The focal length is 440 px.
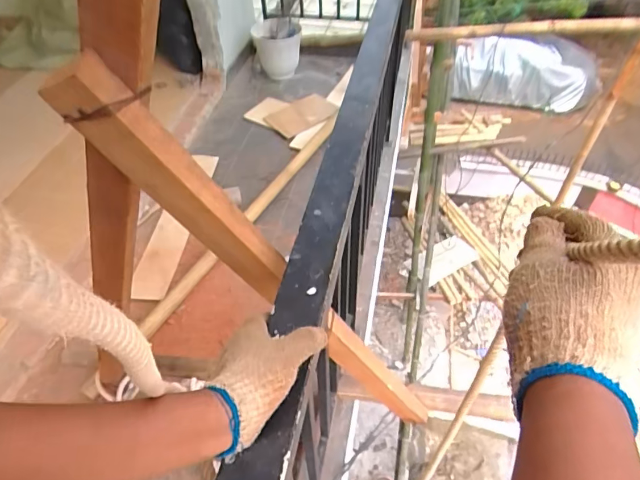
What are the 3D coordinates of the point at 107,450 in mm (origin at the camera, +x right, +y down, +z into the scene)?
(-161, 159, 333)

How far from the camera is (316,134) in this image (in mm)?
2360

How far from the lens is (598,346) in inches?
8.54

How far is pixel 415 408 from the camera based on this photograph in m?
1.081

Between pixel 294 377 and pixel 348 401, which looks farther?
pixel 348 401

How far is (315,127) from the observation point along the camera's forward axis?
96.02 inches

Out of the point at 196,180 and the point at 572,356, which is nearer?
the point at 572,356

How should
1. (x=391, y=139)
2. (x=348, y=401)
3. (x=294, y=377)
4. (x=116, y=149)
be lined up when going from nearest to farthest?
(x=294, y=377) → (x=116, y=149) → (x=348, y=401) → (x=391, y=139)

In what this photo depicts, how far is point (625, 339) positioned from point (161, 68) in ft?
8.607

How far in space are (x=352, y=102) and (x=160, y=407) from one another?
0.638 m

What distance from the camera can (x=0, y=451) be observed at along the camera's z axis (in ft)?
1.026

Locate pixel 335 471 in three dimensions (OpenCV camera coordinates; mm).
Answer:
(40, 588, 1119)

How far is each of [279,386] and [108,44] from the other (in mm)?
337

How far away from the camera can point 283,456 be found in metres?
0.403

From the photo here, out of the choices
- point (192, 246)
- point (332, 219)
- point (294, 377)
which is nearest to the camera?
point (294, 377)

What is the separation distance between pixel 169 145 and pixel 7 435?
0.288 meters

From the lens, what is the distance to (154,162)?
452 millimetres

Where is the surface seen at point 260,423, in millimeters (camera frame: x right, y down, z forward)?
(-52, 160, 383)

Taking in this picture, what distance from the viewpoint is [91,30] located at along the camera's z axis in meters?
0.382

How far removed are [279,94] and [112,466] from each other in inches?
103.05

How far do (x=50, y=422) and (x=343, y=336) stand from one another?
1.687ft

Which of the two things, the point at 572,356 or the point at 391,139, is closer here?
the point at 572,356

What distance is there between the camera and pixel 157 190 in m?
0.493
